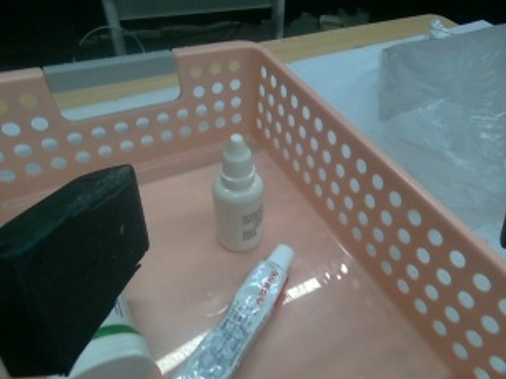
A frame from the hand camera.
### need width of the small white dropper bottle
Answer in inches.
roughly 1.1 inches

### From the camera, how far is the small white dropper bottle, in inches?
roughly 8.2 inches

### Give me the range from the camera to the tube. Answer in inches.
roughly 7.6 inches

